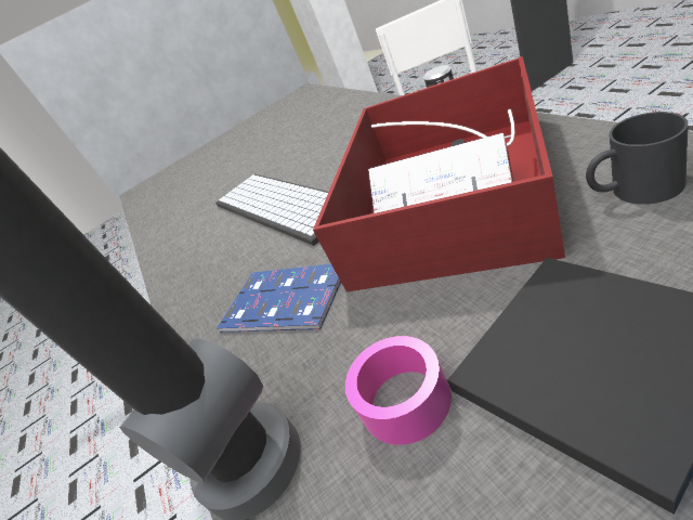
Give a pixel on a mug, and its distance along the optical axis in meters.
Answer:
(645, 163), 0.545 meters

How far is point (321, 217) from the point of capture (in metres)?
0.634

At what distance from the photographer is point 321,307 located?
664 mm

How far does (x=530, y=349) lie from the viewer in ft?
1.514

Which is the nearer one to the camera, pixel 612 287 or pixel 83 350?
pixel 83 350

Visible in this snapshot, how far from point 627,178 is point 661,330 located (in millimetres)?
234

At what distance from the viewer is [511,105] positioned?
2.759 ft

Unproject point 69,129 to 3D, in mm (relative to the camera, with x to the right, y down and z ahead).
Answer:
(-880, -415, 1452)

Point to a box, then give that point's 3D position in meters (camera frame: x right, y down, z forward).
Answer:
(595, 375), at (0.226, 0.105, 0.415)

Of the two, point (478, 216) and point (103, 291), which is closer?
point (103, 291)

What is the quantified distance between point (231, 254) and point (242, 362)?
0.511m

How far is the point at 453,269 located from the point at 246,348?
0.321 m

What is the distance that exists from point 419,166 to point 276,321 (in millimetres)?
315

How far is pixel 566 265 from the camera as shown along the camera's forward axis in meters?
0.526

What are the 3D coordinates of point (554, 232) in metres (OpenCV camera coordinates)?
(0.248, -0.033, 0.543)

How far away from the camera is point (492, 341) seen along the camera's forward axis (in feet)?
1.597

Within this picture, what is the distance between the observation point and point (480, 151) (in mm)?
648

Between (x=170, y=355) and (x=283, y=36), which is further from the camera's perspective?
(x=283, y=36)

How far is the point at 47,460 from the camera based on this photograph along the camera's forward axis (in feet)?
6.846
